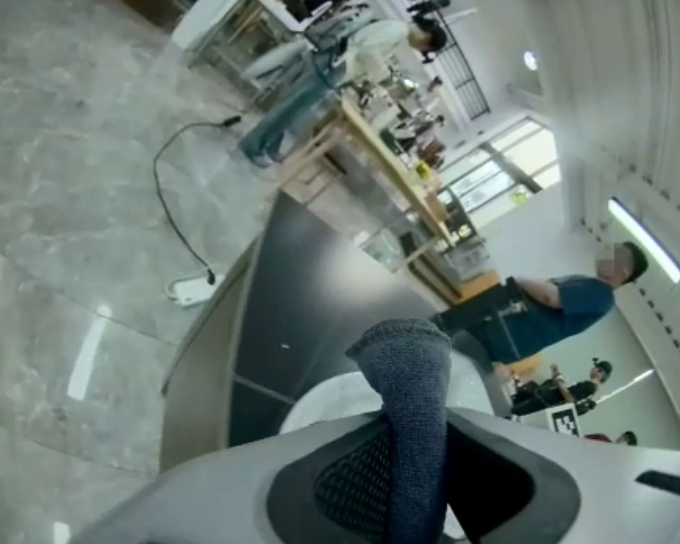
Out of the surface at x=274, y=125 and the surface at x=241, y=314, which one is the farther away? -> surface at x=274, y=125
Given 1 ft, is the surface at x=329, y=368 nearer the camera than that? Reply YES or NO. -> YES.
the depth at the surface at x=585, y=233? Give it in feet. Digits only. -> 9.1
Range to the surface at x=369, y=121? Give it in feet. Digits only. -> 5.2
Judging from the image, how far is the surface at x=585, y=233 from the surface at x=241, y=314? Give it in feet. Digits only. -> 16.9
